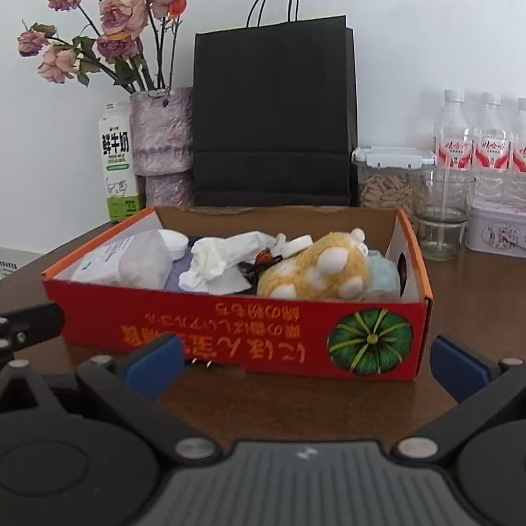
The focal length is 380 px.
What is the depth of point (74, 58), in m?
0.491
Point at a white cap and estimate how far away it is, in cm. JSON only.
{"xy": [452, 96], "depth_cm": 52.2}
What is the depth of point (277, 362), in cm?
27.3
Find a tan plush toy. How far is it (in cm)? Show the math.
Position in the image: (333, 269)
Opposite edges: (262, 274), (367, 262)
Size in pixels = sqrt((367 - 262)^2 + (274 - 262)^2) = 106 px
Actual size: about 9.0 cm
Distance = focal length * actual size / size in pixels = 380 * 9.0 / 106 = 32.3 cm
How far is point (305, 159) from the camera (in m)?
0.544
